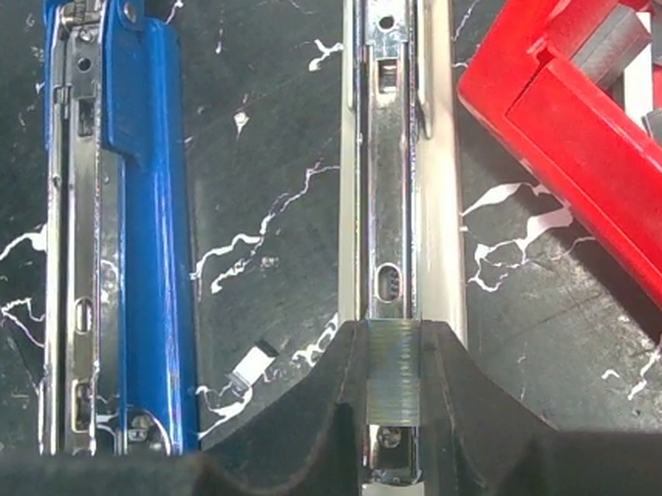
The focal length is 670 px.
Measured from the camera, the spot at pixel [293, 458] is 7.9 cm away.
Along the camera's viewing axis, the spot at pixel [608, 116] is 14.3 cm out.
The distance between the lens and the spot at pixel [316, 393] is 10.2 cm.
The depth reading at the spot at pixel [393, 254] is 17.4 cm.
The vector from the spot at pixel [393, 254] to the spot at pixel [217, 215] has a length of 6.4 cm.
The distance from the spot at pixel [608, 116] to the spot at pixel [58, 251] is 14.7 cm.
